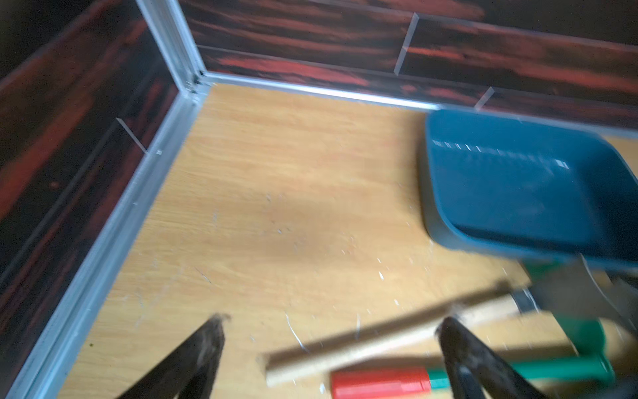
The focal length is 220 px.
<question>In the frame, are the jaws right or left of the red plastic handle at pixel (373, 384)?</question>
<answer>left</answer>
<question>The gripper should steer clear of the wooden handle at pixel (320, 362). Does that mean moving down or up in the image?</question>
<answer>up</answer>
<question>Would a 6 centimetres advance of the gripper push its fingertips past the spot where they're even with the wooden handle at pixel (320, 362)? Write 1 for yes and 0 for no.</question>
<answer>0</answer>
